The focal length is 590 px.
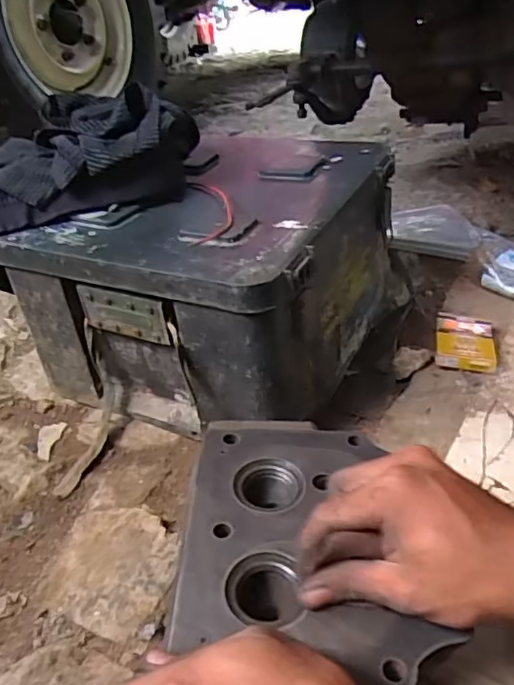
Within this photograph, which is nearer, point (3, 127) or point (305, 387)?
point (305, 387)

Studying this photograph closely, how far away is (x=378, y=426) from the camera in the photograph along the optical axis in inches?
25.88

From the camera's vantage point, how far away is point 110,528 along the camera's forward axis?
0.565m

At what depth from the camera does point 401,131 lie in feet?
5.580

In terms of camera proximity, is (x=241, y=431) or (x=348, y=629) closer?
(x=348, y=629)

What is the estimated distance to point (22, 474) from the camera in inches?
25.49

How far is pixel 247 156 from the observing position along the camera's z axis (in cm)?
76.4

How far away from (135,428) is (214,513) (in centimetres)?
32.7

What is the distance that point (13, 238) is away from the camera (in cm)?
62.1

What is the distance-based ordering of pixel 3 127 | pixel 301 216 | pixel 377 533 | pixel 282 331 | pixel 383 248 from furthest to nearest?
pixel 3 127
pixel 383 248
pixel 301 216
pixel 282 331
pixel 377 533

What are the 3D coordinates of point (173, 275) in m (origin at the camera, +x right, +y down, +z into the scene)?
(-0.076, -0.062, 0.536)

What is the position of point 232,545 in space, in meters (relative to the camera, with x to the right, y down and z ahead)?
(-0.015, 0.130, 0.379)

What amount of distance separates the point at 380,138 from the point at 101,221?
134.3 cm

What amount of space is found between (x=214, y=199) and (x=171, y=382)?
0.710ft

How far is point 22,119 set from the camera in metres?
1.314

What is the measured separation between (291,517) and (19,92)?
1240 mm

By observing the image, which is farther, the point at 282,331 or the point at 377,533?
the point at 282,331

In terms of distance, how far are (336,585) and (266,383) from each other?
264 millimetres

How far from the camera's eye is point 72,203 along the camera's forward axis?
2.102 feet

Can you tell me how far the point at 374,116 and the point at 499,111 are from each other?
521 mm

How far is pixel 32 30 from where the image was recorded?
53.36 inches

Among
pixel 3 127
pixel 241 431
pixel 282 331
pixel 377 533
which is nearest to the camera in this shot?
pixel 377 533

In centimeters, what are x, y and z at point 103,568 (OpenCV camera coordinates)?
(-13.5, 19.9, 51.8)
